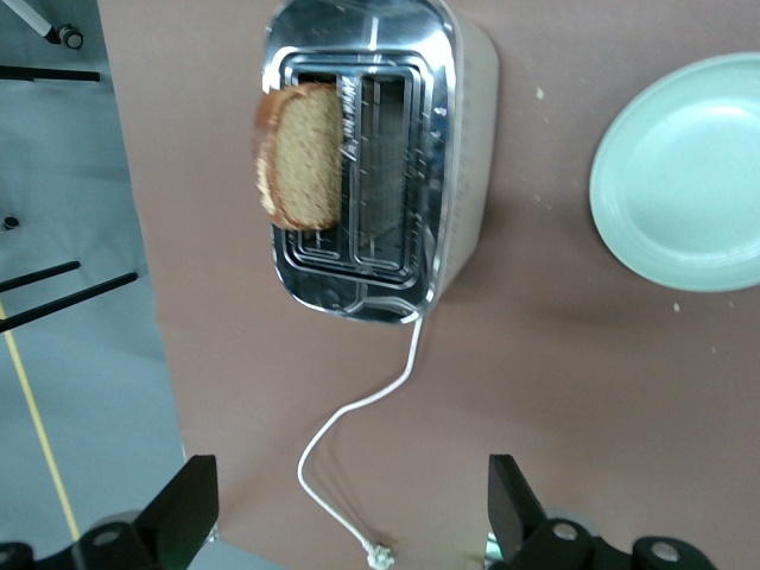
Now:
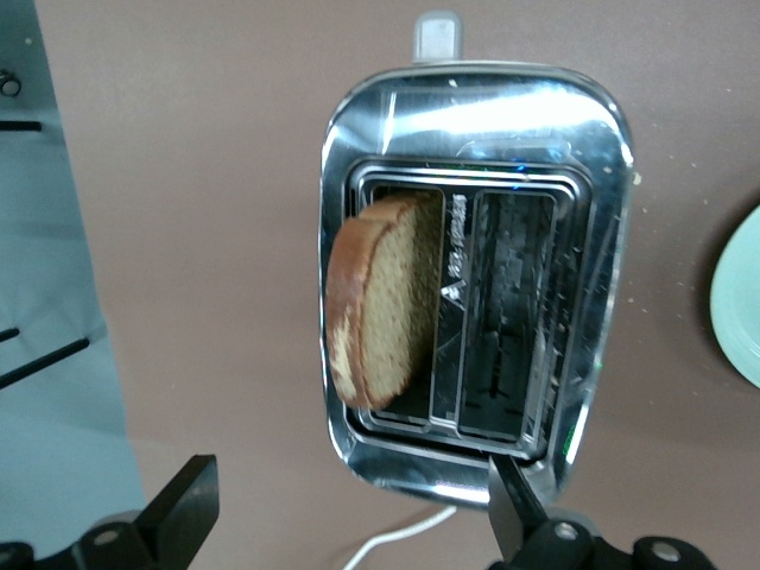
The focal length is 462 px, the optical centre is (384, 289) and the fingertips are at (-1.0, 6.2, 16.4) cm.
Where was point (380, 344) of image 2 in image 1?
[294, 179]
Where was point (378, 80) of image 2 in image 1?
out of view
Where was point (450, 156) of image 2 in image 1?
[340, 47]
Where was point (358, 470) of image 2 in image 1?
[294, 292]
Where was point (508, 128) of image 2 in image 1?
[373, 24]
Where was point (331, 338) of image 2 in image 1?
[255, 166]
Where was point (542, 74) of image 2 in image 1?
out of view
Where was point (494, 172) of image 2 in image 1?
[368, 59]
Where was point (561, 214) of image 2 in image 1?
[411, 88]
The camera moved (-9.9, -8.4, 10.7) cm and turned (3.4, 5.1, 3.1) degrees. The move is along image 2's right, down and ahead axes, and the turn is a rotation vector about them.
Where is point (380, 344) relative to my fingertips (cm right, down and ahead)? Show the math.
Same point in image 1: (294, 179)
Lens distortion: small
Corrected for the turn = (294, 179) rotated by (-3.4, -5.1, -3.1) degrees = (247, 212)
Shift in x = 247 - 380 = -133 px
Pixels from centre = 247 - 384 = -137 px
Depth = (focal length * move right - pixels from centre * move ahead) / shift = (462 * (-9.9) - (-137) * 10.7) / (-133) = (-4573.8 - (-1465.9)) / (-133) = -3107.9 / (-133) = 23.4 cm
Right of the camera = (x - centre x) * depth / focal length = (380 - 384) * 23.4 / 462 = -0.2 cm
Down from the camera = (y - centre y) * depth / focal length = (344 - 289) * 23.4 / 462 = 2.8 cm
From the fingertips = (right, down, depth) - fingertips = (-0.2, 2.8, 23.4) - (-1.0, 6.2, 16.4) = (0.8, -3.4, 7.0) cm
If I closed now, would that point be between the fingertips? no
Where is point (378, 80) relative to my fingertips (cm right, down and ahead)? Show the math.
Same point in image 1: out of view, so can't triangulate
Depth: about 21.7 cm
Right of the camera = (x - centre x) * depth / focal length = (378 - 384) * 21.7 / 462 = -0.3 cm
Down from the camera = (y - centre y) * depth / focal length = (80 - 289) * 21.7 / 462 = -9.8 cm
From the fingertips = (right, down, depth) - fingertips = (-0.3, -9.8, 21.7) - (-1.0, 6.2, 16.4) = (0.7, -16.0, 5.3) cm
If I closed now, would that point be between the fingertips? no
